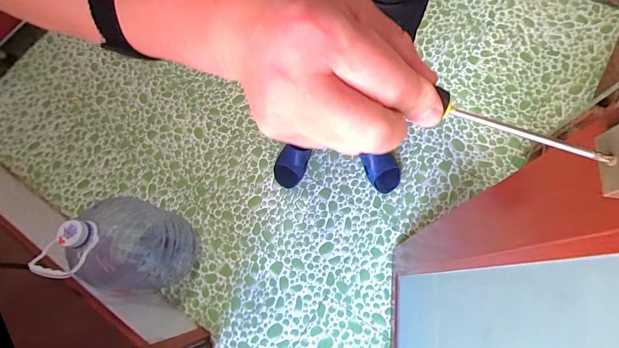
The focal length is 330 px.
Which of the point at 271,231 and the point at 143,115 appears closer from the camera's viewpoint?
the point at 271,231

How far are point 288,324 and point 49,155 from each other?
3.116 ft

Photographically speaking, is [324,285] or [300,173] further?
[300,173]

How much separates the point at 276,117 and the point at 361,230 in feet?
3.055

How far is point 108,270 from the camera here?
76.1cm

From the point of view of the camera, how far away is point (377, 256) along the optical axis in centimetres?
103.9

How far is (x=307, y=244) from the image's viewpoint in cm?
106.9

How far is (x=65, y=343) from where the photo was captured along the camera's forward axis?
0.695 meters

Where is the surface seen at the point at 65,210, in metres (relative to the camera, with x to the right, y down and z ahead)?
(-0.787, 0.118, 1.061)

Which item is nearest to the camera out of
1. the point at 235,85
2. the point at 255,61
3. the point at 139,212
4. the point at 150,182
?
the point at 255,61

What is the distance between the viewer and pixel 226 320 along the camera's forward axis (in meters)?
0.994

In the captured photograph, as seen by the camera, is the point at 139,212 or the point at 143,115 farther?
the point at 143,115

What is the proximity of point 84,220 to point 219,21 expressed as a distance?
0.689m

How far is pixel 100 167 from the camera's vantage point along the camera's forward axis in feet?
3.687

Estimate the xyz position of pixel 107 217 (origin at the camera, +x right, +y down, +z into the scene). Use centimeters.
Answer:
(-49.2, 10.6, 80.0)

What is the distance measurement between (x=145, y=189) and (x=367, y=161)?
0.759 meters

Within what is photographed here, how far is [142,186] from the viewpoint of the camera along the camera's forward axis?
3.662 feet

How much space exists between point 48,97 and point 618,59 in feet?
6.493

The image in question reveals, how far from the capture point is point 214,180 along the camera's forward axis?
1150 mm

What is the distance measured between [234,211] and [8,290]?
1.961 feet

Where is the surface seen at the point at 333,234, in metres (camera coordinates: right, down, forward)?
(0.077, 0.197, 1.075)

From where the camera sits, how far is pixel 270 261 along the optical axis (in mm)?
1054

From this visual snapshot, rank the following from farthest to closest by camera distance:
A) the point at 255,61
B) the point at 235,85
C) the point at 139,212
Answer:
the point at 235,85 → the point at 139,212 → the point at 255,61
